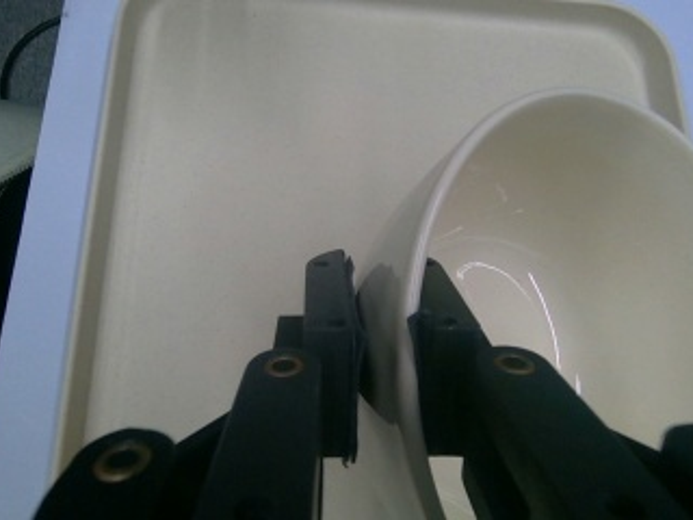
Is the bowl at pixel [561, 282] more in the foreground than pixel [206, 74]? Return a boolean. true
